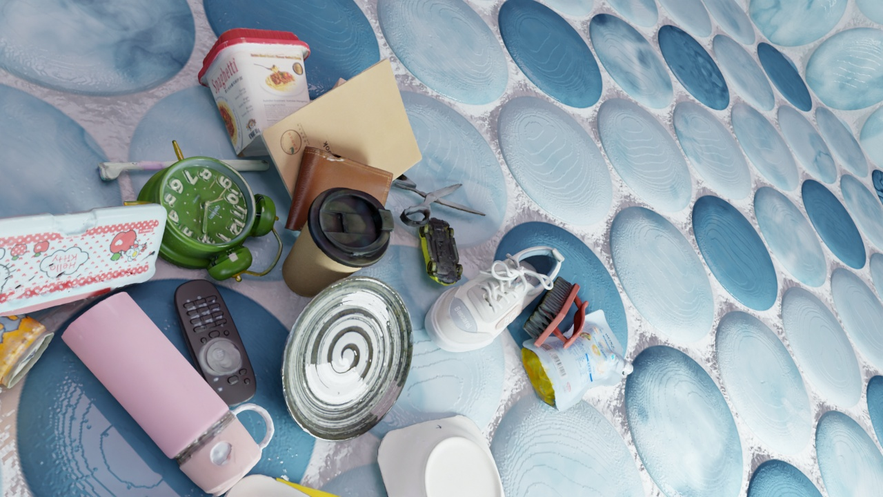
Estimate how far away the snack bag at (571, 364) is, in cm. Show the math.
Opposite edges: (531, 383), (616, 338)
Real span across the view ≈ 13.8 cm
Span in pixels = √((616 − 531)² + (383 − 338)²) = 96 px
Focal length ≈ 630 px
Depth = focal length × real span / span in pixels = 630 × 13.8 / 96 = 90.6 cm
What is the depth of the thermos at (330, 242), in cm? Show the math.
Opposite edges: (359, 190), (309, 297)
Real span across the view ≈ 13.0 cm
Span in pixels = √((359 − 309)² + (297 − 190)²) = 118 px
Depth = focal length × real span / span in pixels = 630 × 13.0 / 118 = 69.4 cm
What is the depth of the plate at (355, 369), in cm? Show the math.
Opposite edges: (347, 277), (347, 439)
Real span across the view ≈ 17.5 cm
Span in pixels = 439 − 277 = 162 px
Depth = focal length × real span / span in pixels = 630 × 17.5 / 162 = 68.1 cm
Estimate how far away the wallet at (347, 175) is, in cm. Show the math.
Opposite edges: (295, 181), (384, 204)
Real span across the view ≈ 11.1 cm
Span in pixels = √((384 − 295)² + (204 − 181)²) = 92 px
Depth = focal length × real span / span in pixels = 630 × 11.1 / 92 = 76.0 cm
